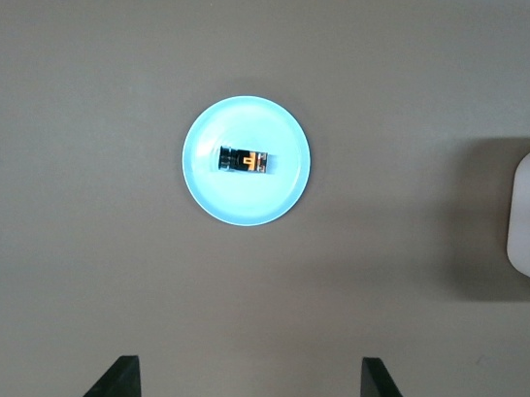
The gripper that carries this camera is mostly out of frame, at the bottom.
Q1. Identify whether the blue plate at 242,122 is left or right of the gripper in the image. Reply in plain English.
A1. To line up with the blue plate at 242,122, the gripper must shift left.

Q2. Question for the scene: gripper goes 70 cm ahead in its facing direction — is the blue plate at 242,122 still beyond it?
A2. no

Q3. Work out whether, in its camera frame, the gripper shifts up or down to point straight at the blue plate at 242,122. Reply in plain English.
A3. The gripper, to aim squarely at the blue plate at 242,122, must move in the image up.

